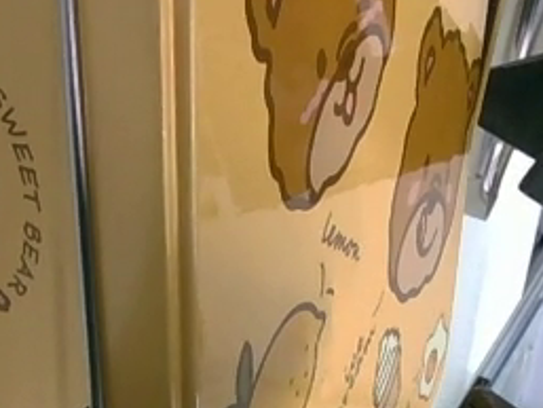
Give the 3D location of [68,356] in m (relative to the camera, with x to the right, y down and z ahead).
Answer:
(-0.033, 0.025, 0.134)

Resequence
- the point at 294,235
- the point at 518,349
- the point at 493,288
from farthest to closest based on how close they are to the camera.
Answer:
the point at 518,349, the point at 493,288, the point at 294,235

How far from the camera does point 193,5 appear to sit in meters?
0.087

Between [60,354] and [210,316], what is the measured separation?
0.141 ft

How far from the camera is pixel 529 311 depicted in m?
0.822

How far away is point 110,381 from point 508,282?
651mm

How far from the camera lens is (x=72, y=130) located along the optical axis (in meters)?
0.093

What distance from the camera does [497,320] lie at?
71.8 cm

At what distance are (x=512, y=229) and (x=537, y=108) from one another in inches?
13.52

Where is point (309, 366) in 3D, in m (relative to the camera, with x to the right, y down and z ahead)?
(0.007, 0.028, 0.141)

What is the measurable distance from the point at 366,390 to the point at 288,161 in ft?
0.259

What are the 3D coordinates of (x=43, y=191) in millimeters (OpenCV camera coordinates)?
(-34, -2, 127)

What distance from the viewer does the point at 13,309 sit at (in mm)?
141

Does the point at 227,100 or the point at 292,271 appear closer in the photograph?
the point at 227,100

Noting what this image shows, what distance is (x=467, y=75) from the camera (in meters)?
0.205

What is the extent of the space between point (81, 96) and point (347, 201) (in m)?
0.062

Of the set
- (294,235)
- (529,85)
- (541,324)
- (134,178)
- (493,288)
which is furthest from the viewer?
(541,324)

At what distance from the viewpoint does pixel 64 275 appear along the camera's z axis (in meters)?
0.130

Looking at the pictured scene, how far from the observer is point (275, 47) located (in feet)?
0.350

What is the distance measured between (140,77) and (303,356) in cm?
6.6

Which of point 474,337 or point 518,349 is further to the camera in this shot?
point 518,349

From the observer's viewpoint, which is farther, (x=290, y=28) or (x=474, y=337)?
(x=474, y=337)

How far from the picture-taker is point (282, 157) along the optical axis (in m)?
0.114
